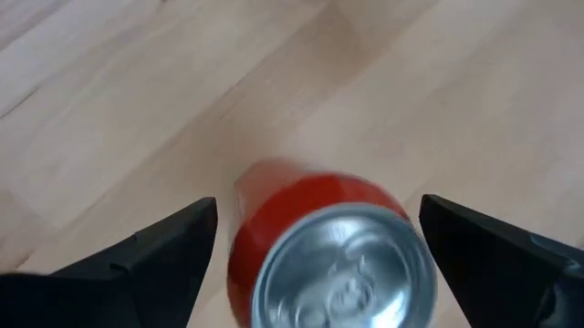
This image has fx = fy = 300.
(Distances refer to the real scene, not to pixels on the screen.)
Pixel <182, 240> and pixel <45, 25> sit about 17.4 cm from each other.
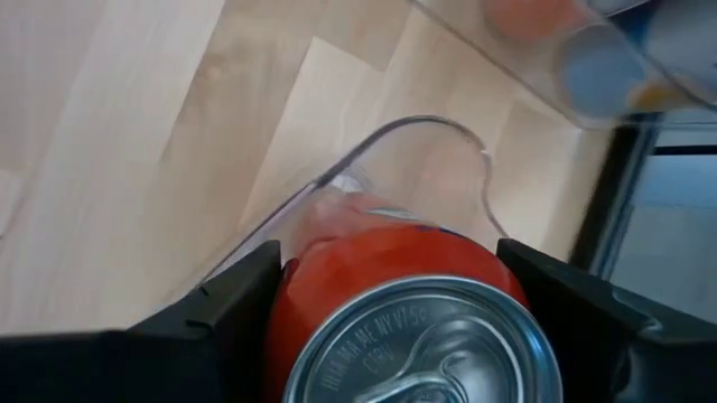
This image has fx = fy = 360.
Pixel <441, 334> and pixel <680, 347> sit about 3.6 cm from each other.
